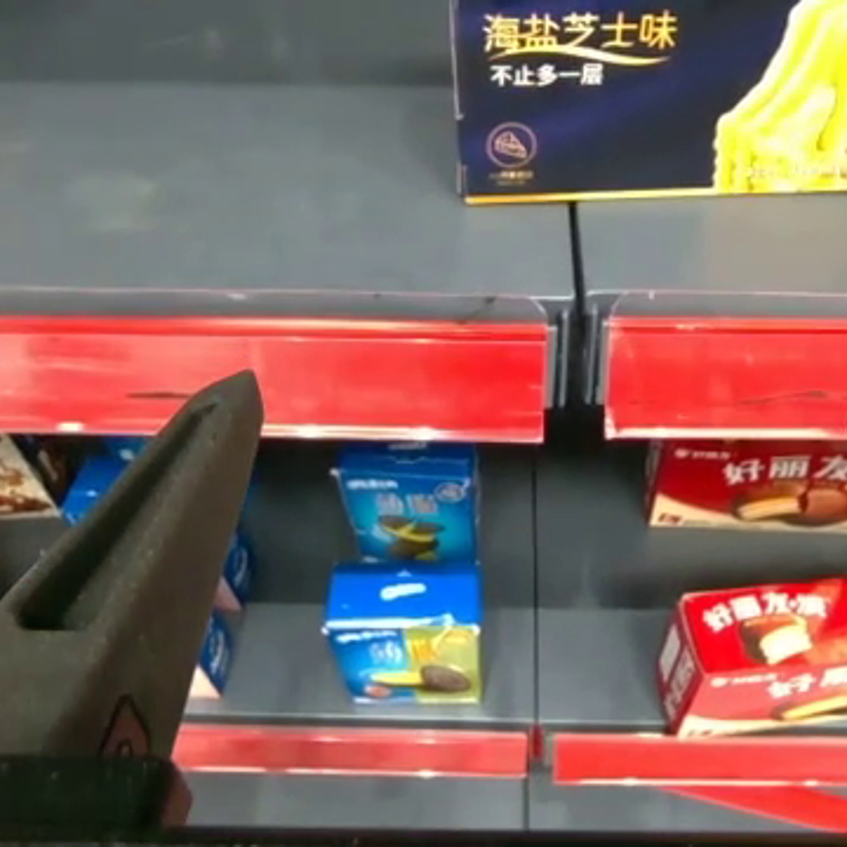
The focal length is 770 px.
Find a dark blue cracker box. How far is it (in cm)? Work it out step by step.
Location: (408, 485)
Edges: (344, 502), (476, 502)
Size in pixels = 476 - 344 = 132 px
Real size ≈ 9.6 cm
Depth = focal length × real size / size in pixels = 770 × 9.6 / 132 = 56.0 cm
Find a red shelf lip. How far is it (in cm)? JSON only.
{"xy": [716, 377], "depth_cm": 24.0}
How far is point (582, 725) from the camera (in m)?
0.553
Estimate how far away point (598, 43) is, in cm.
23.0
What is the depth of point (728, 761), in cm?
55.7
